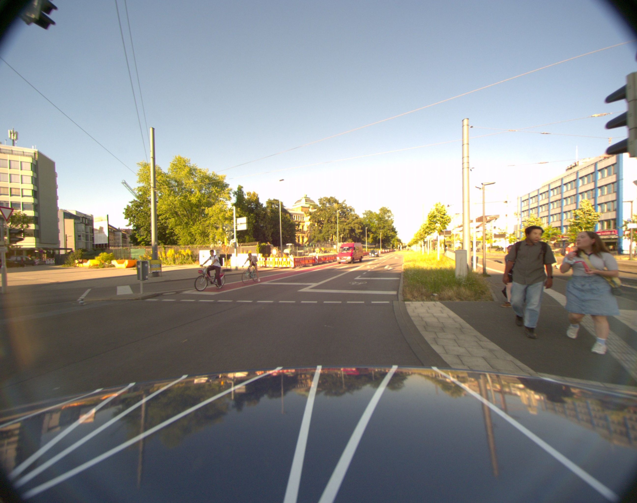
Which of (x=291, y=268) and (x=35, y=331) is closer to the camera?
(x=35, y=331)

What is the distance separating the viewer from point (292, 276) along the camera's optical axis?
51.1 feet

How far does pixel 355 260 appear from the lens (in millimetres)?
26685

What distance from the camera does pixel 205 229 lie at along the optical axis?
46.9 meters

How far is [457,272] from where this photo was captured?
7.56 m

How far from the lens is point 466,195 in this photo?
11869mm

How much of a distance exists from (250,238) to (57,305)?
4925cm

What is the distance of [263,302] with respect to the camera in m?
7.57

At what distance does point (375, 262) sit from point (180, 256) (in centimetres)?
2481

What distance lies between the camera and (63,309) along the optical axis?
7.35 metres

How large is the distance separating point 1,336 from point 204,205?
4677 centimetres

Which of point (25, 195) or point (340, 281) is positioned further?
point (25, 195)

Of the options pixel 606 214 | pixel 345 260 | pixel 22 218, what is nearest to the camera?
pixel 345 260

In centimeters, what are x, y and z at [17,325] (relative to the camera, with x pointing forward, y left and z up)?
(565, 765, -181)

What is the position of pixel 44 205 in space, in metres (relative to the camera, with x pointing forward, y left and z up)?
(56.94, 70.14, 12.30)

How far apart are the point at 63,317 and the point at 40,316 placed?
98cm

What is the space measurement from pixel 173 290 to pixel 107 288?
4.75 metres

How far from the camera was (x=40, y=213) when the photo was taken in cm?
5595

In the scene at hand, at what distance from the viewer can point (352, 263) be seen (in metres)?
26.2

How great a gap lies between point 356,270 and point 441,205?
401 inches

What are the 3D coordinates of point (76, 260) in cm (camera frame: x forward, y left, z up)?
(3207, 3484, -100)

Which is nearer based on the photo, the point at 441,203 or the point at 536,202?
the point at 441,203

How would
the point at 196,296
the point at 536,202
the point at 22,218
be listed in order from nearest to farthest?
1. the point at 196,296
2. the point at 22,218
3. the point at 536,202
